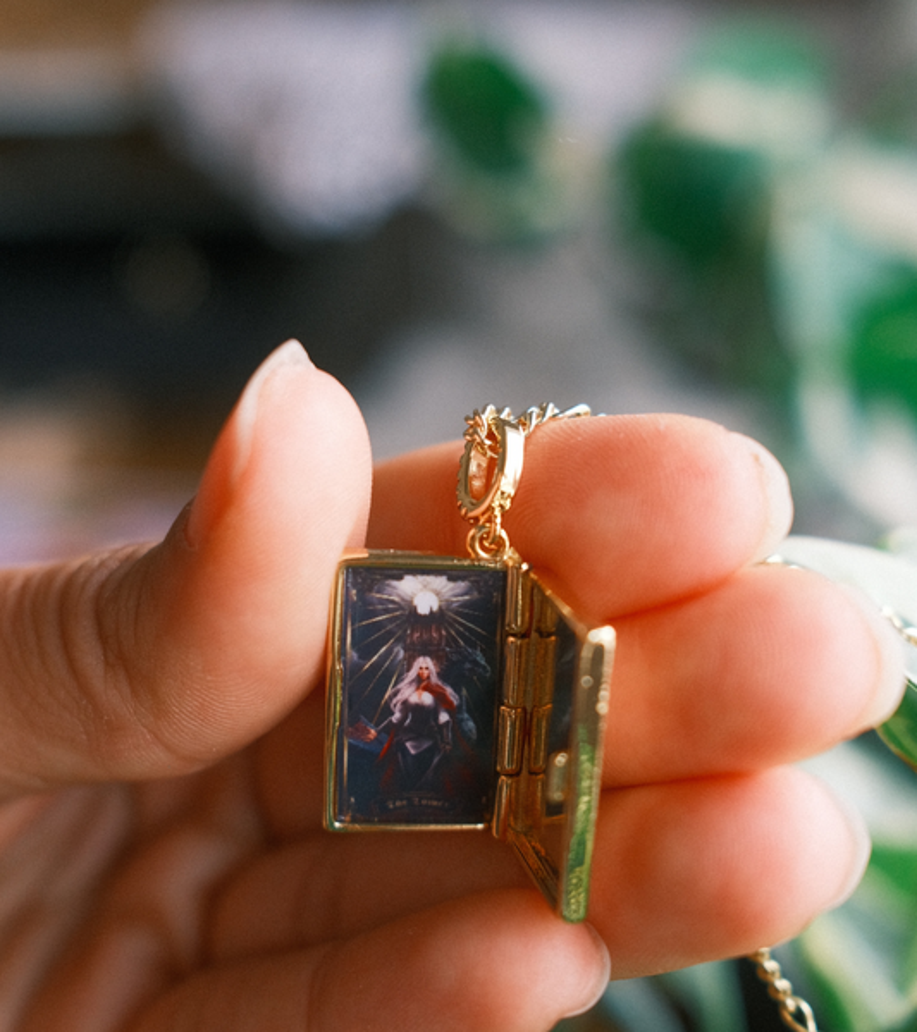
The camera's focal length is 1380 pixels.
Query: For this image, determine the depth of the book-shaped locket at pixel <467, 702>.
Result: about 9.8 cm
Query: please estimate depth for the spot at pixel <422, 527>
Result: about 10.9 cm
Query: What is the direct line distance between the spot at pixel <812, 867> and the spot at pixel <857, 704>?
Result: about 1.1 cm
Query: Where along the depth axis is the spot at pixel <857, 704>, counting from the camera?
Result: about 9.0 cm
